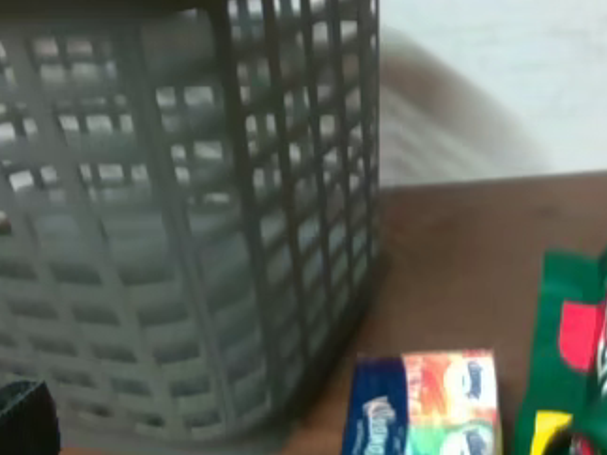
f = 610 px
How far off is the surface at (14, 314) from whoever took this picture?
12.0 in
From the camera, how far is the surface at (519, 141)?
23.4 in
In this picture, how far from the camera is the surface at (294, 94)?
11.3 in
From this vantage point, how far off is the surface at (363, 264)?
16.6 in
how about the surface at (205, 64), is it farther than 7 in from the camera
Answer yes or no.
yes
